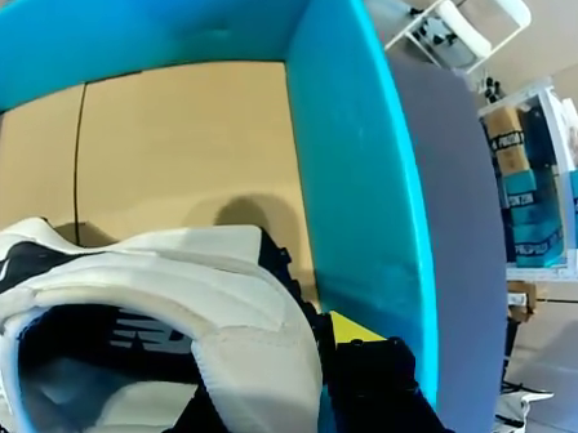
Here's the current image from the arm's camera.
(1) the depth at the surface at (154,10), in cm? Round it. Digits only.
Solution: 14
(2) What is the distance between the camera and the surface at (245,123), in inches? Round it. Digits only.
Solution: 9
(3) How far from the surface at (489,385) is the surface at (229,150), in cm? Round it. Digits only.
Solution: 52
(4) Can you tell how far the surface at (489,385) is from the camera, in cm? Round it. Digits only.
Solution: 30
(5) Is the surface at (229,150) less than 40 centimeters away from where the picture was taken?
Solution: Yes.
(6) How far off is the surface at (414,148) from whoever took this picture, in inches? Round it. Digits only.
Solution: 11
